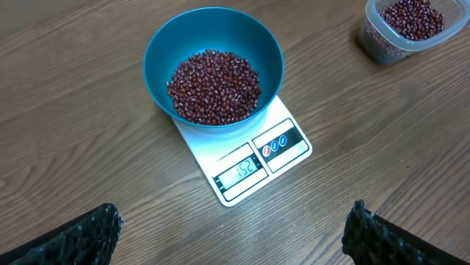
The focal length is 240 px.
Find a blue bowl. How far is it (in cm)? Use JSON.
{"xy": [213, 28], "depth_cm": 33.3}
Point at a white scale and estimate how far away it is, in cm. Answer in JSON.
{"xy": [244, 157], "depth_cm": 33.3}
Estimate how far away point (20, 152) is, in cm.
34.2
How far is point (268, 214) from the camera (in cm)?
32.8
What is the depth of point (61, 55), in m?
0.398
